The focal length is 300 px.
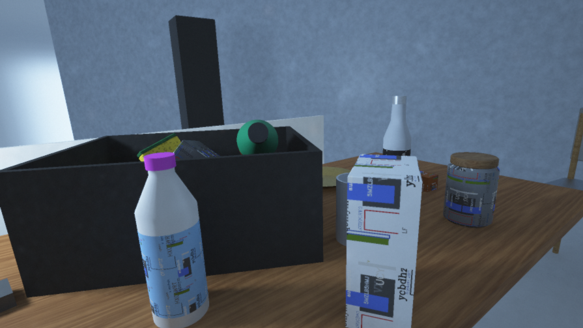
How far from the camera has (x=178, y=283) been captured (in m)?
0.316

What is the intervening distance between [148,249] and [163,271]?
0.028 metres

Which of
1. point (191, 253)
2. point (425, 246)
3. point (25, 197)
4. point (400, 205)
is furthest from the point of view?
point (425, 246)

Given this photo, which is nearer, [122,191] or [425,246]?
[122,191]

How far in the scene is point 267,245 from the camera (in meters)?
0.423

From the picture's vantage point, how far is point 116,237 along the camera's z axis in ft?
1.271

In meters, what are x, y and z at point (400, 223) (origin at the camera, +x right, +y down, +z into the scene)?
(0.101, 0.055, 0.273)

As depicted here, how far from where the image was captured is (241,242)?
16.38 inches

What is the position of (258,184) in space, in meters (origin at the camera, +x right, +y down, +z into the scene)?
(-0.045, 0.029, 0.400)

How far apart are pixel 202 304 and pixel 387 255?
21.7 cm

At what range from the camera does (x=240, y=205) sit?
1.323 feet

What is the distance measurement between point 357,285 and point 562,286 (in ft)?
5.885

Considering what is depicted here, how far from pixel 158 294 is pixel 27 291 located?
8.49 inches

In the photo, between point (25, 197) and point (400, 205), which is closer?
point (400, 205)

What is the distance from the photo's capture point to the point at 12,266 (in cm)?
46.2

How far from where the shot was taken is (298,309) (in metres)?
0.350

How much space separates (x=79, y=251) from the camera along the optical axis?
38.4 cm

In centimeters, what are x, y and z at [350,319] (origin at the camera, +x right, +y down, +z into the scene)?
(6.3, 16.6, 31.6)

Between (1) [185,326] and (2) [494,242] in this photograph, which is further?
(2) [494,242]

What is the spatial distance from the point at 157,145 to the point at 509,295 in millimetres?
1701

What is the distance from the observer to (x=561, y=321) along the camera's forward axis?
4.117ft

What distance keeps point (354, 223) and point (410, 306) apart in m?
0.099

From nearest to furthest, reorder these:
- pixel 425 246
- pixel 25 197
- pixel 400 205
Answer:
1. pixel 400 205
2. pixel 25 197
3. pixel 425 246
